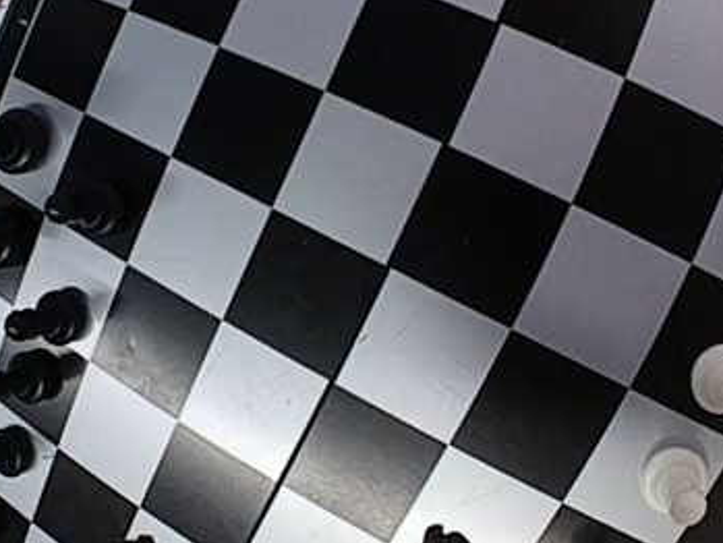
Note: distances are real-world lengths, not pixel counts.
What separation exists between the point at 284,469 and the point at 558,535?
0.071 m

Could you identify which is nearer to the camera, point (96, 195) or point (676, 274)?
point (676, 274)

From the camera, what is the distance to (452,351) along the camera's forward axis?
0.539 feet

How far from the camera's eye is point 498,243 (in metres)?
0.160

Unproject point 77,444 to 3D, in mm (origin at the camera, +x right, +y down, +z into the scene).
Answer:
(-82, 52, 192)

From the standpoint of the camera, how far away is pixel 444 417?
166 millimetres

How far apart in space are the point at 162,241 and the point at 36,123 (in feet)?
0.175

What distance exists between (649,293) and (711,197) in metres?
0.026

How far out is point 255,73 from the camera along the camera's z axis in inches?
6.74

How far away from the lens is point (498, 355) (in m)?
0.162

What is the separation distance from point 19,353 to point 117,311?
0.036 m

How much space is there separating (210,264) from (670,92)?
0.393 ft

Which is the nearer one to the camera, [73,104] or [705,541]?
[705,541]

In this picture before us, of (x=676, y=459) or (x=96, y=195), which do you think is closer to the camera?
(x=676, y=459)

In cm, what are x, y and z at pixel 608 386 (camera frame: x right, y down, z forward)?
(5.7, 2.7, 15.6)

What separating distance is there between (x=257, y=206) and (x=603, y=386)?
0.094 m

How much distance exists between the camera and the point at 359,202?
16.7 centimetres

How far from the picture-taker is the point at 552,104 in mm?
155

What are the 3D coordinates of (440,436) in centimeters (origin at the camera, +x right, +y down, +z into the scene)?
(1.9, 3.9, 16.6)

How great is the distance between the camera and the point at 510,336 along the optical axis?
0.161 metres

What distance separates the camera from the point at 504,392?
0.162m
